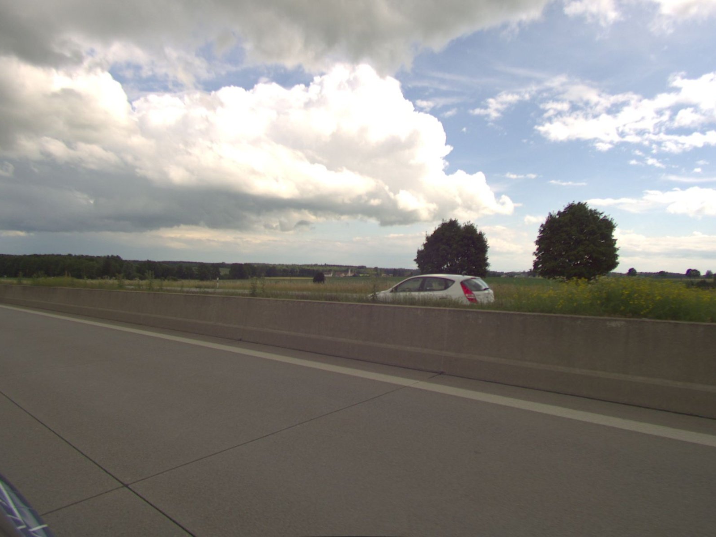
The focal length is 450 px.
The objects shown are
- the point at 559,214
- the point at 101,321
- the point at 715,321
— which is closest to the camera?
the point at 715,321

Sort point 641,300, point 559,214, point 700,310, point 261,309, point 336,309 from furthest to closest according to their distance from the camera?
point 559,214
point 261,309
point 336,309
point 641,300
point 700,310

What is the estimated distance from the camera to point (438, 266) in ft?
133

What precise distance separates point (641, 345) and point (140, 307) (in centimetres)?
1247

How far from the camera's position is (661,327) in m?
4.81

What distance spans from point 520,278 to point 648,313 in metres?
5.84

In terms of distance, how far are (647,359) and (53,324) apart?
15114mm

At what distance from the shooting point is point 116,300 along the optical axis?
46.5 feet

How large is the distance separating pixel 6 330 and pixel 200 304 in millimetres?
5814

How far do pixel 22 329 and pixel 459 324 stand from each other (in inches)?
490

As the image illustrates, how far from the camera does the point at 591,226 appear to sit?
109 feet

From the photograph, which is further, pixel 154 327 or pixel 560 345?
pixel 154 327

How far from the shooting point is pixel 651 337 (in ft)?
16.0

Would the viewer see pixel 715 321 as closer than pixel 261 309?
Yes

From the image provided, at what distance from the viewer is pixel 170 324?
1158 centimetres

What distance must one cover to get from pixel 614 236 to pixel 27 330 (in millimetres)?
35526

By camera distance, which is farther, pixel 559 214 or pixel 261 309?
pixel 559 214

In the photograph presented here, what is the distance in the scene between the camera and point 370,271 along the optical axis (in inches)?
351

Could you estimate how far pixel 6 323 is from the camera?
13.9m

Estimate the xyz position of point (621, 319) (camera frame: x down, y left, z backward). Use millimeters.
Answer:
(560, -2967, -5036)

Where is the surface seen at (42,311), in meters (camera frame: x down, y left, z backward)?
(1.75, 13.26, -18.70)

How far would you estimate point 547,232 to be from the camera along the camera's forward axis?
3665 centimetres

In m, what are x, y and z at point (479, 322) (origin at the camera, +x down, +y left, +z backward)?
(0.72, -1.68, -6.17)
